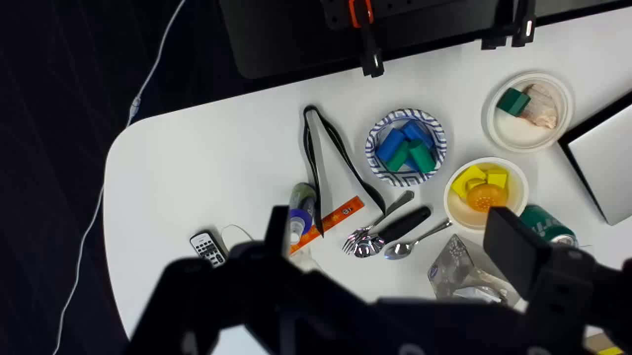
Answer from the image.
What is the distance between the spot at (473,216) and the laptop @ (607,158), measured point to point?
257 mm

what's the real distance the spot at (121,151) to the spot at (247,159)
258 mm

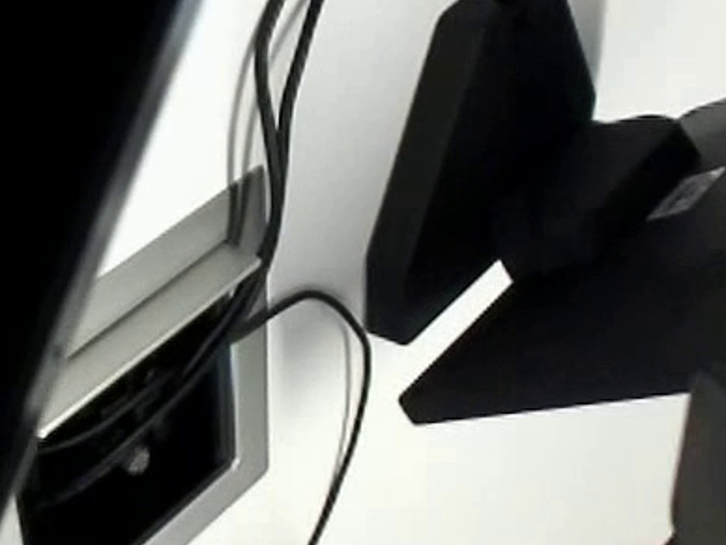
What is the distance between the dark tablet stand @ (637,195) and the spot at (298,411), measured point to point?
169 mm

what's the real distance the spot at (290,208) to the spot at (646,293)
136 mm

